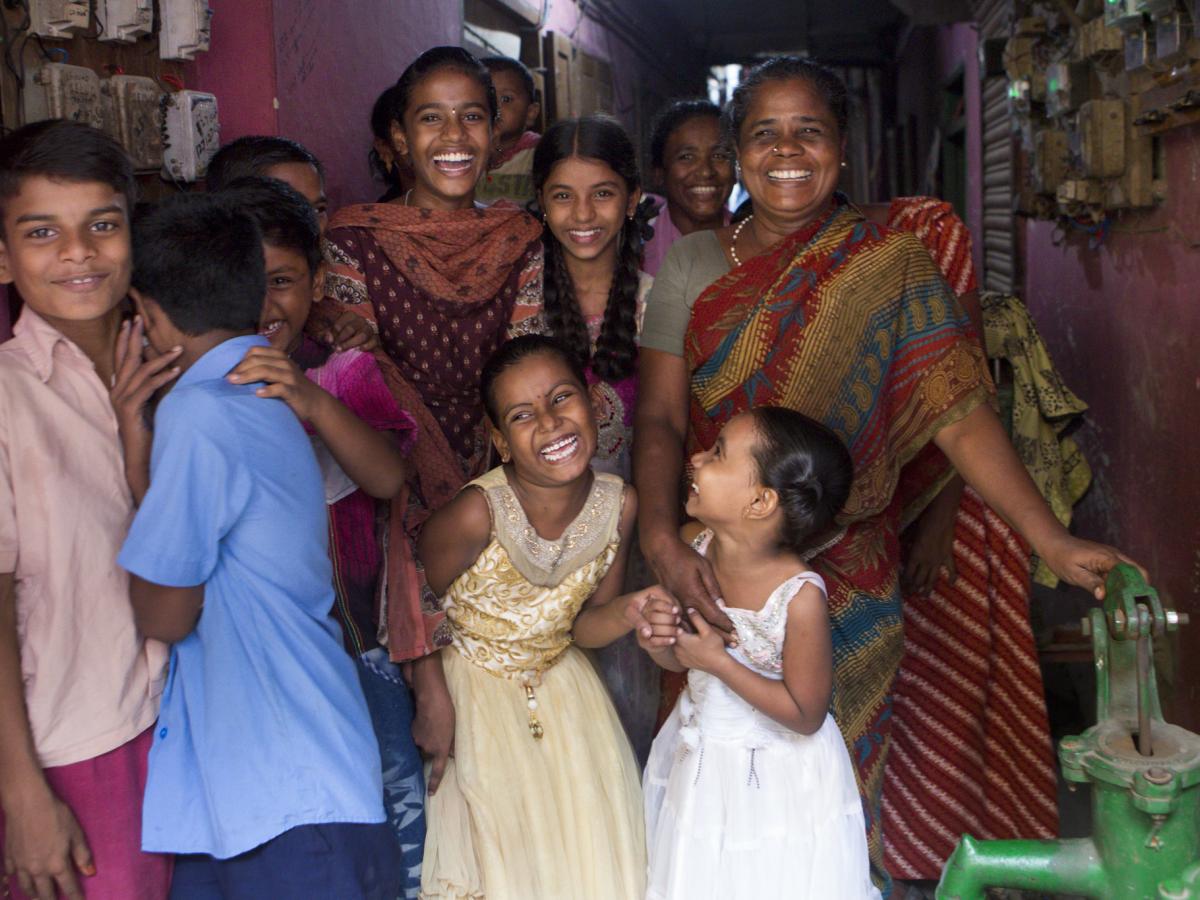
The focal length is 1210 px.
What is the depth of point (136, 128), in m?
2.400
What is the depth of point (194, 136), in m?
2.529
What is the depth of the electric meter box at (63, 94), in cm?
214.6
